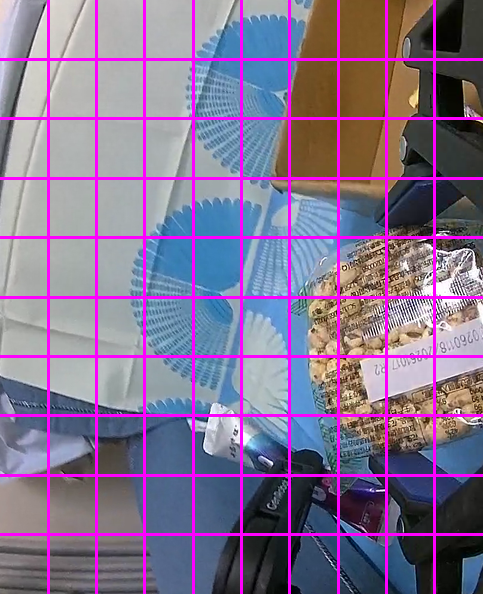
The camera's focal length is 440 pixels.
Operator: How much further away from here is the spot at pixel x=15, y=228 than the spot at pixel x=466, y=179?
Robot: 527 millimetres
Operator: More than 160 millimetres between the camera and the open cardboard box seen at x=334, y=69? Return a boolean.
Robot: True
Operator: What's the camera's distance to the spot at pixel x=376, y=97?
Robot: 397 millimetres
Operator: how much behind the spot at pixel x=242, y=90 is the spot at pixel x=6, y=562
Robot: 158 millimetres
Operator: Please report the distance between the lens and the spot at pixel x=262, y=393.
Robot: 630 millimetres
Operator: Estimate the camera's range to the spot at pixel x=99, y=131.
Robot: 582 millimetres
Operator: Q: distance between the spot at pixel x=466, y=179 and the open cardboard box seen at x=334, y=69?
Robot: 370 millimetres
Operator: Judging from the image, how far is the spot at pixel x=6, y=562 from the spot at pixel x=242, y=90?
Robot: 1025 millimetres
